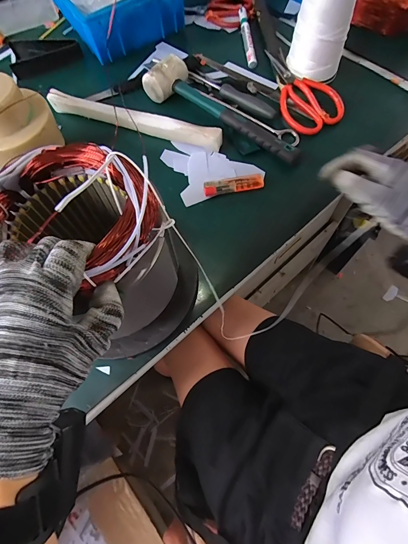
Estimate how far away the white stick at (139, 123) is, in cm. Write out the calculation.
Opposite edges: (48, 100), (222, 141)
Physical size across the line of sight ≈ 28.5 cm
Size in pixels = √((222 − 48)² + (141 − 100)²) = 179 px
Focal length ≈ 300 px
Distance = focal length × physical size / size in pixels = 300 × 28.5 / 179 = 47.8 cm
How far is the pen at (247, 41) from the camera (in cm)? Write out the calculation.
Opposite edges: (240, 6), (253, 69)
Physical size across the line of sight ≈ 11.7 cm
Size in pixels = √((253 − 240)² + (69 − 6)²) = 64 px
Distance = focal length × physical size / size in pixels = 300 × 11.7 / 64 = 54.8 cm
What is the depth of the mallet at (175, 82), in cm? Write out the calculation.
Opposite edges: (158, 62), (292, 165)
Physical size across the line of sight ≈ 26.5 cm
Size in pixels = √((292 − 158)² + (165 − 62)²) = 169 px
Distance = focal length × physical size / size in pixels = 300 × 26.5 / 169 = 47.0 cm
